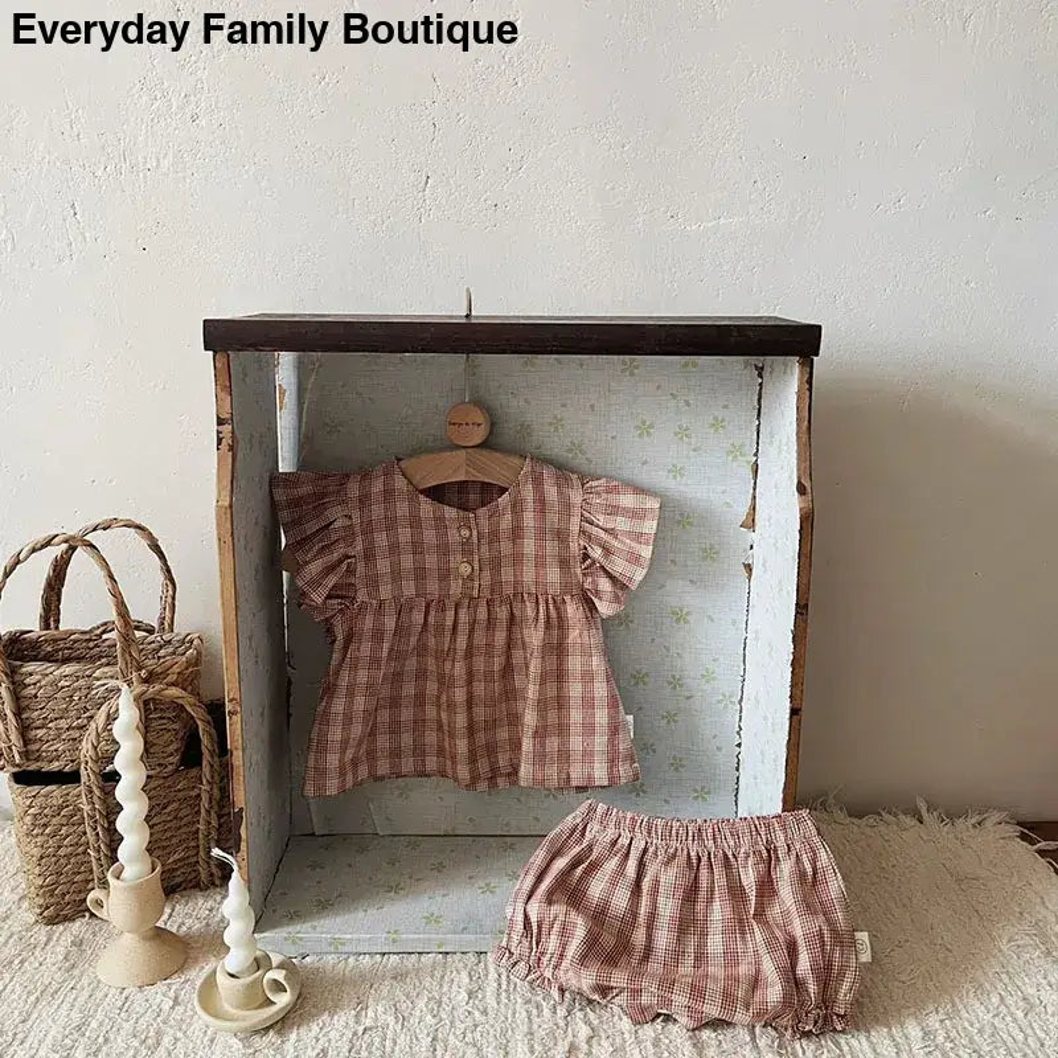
The camera's distance to the wooden crate near 660,644 comes out to 1.5 metres.
The depth of the wooden hanger near 467,448 is 1.5 metres.
When the twisted white candle near 130,790 and the spot at 414,832 are compared by camera distance, the farther is the spot at 414,832.
From the lens, the woven straw basket near 91,812 is about 1.4 metres away.
The ruffled sleeve near 318,537 sits 1.5 metres from the camera.
The spot at 128,761 lies at roughly 1.3 metres from the camera.
